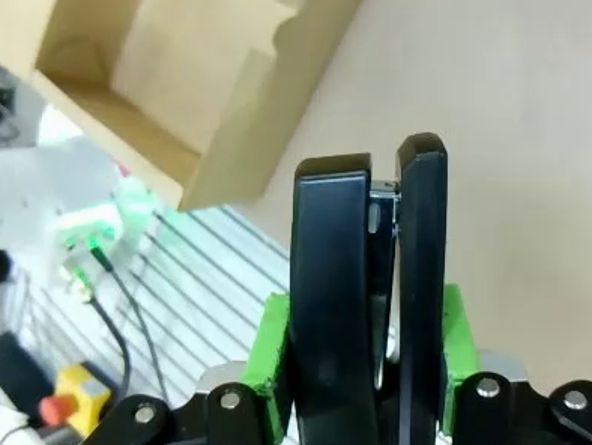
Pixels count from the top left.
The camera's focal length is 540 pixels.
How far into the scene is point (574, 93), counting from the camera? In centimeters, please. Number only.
27.5
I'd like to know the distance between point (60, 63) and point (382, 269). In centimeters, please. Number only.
36.2
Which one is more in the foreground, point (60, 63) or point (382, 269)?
point (382, 269)
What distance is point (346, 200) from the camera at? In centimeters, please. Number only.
12.0
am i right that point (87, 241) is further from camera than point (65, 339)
No
